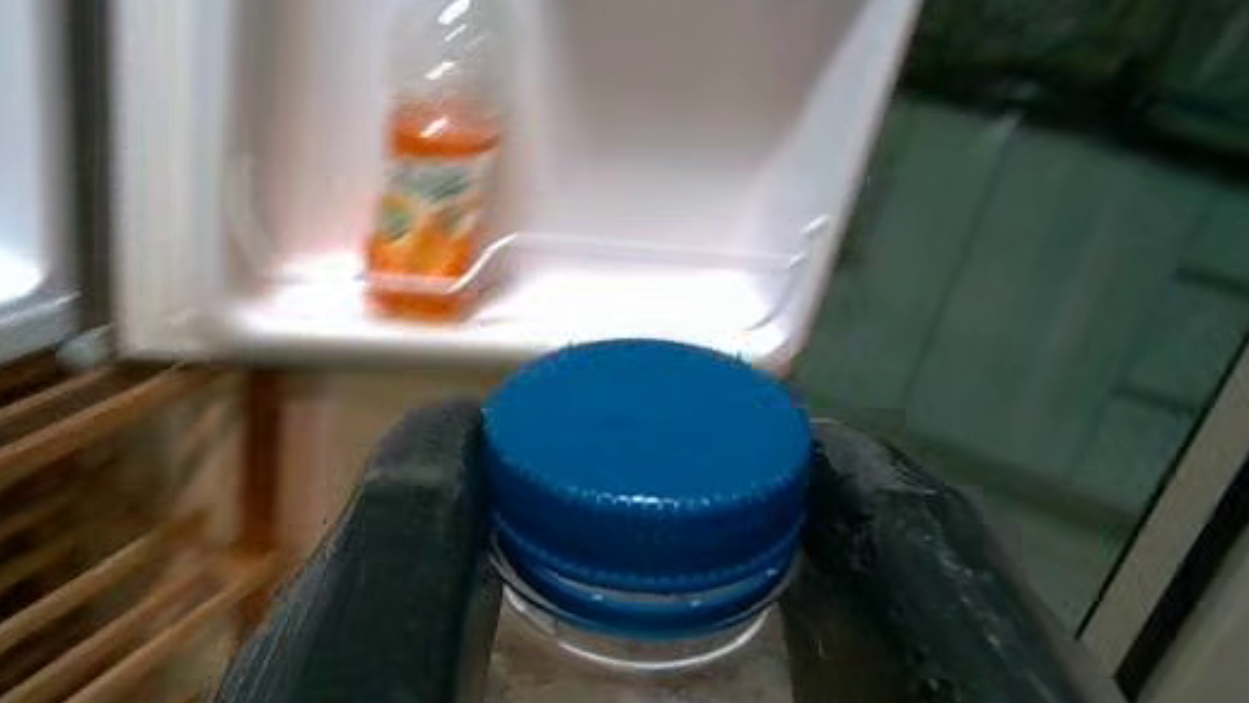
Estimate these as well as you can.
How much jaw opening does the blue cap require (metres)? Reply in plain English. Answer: The blue cap measures 0.025 m across.
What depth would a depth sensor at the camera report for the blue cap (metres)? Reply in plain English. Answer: From the lens, the blue cap is about 0.078 m away.
